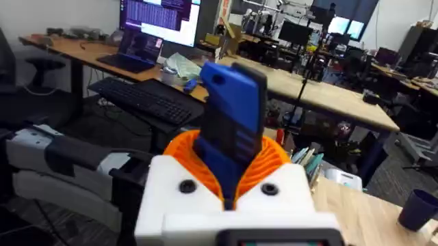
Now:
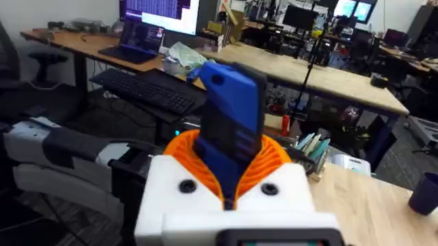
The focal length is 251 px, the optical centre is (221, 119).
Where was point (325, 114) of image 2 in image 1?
[318, 129]
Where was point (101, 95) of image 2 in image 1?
[96, 102]
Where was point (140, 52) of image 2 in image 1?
[138, 62]
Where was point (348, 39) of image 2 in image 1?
[342, 55]
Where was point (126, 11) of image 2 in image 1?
[126, 21]
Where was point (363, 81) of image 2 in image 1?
[356, 97]
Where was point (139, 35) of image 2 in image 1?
[138, 44]
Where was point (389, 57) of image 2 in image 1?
[381, 75]
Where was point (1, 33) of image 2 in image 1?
[0, 38]
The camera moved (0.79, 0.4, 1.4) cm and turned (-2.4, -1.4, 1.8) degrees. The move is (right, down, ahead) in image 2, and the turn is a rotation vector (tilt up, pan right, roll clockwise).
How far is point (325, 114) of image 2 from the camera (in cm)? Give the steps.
Same point in image 1: (318, 129)
Lens distortion: small
Corrected for the turn = (318, 129) rotated by (2.4, 1.4, -1.8) degrees = (325, 115)
Parallax in y = 115 − 114 = 1 px, too small to triangulate
Depth by eye ≈ 255.8 cm
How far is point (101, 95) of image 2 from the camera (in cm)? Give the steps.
Same point in image 1: (96, 102)
Lens distortion: small
Corrected for the turn = (96, 102) rotated by (2.4, 1.4, -1.8) degrees = (103, 95)
Parallax in x = 103 − 101 = 2 px, too small to triangulate
Depth by eye ≈ 263.7 cm
